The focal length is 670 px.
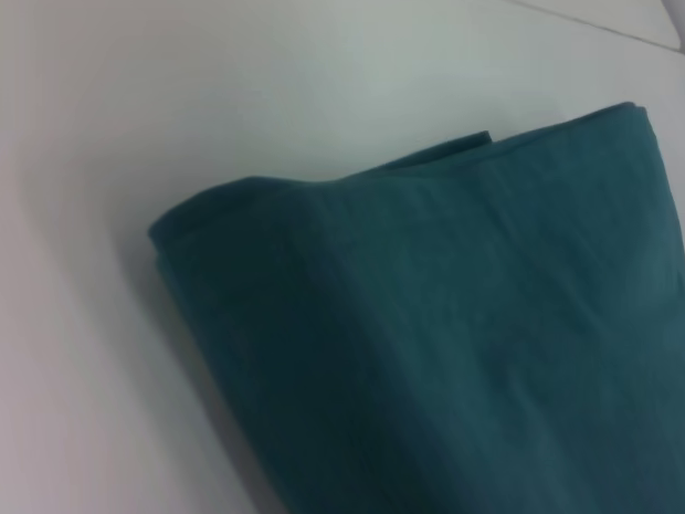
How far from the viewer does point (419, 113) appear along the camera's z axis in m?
0.34

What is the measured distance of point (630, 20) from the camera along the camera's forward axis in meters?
0.60

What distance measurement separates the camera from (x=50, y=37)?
0.22 m

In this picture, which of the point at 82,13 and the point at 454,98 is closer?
the point at 82,13

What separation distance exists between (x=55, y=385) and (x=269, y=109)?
140 mm

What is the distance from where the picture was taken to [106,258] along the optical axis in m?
0.20

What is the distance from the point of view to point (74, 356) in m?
0.18

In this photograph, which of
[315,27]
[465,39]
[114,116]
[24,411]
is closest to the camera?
[24,411]

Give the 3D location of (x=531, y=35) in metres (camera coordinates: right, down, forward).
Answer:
(0.127, -0.149, 0.458)

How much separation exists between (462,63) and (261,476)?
0.27 m

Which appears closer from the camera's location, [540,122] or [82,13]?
[82,13]

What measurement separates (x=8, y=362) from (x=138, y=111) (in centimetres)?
9.7

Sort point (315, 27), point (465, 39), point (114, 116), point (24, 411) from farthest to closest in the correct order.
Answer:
1. point (465, 39)
2. point (315, 27)
3. point (114, 116)
4. point (24, 411)

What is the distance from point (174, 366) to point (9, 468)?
0.05 m

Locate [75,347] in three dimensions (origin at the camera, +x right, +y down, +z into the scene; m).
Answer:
(-0.073, 0.025, 0.186)

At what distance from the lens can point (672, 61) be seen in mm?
628

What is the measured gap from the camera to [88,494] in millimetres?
173

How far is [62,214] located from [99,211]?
0.01 meters

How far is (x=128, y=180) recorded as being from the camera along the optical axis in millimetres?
217

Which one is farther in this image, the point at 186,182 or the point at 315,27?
the point at 315,27

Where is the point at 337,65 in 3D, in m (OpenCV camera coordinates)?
(-0.002, -0.088, 0.311)

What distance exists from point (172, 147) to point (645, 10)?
0.56 m

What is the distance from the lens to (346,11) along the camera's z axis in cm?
33.2
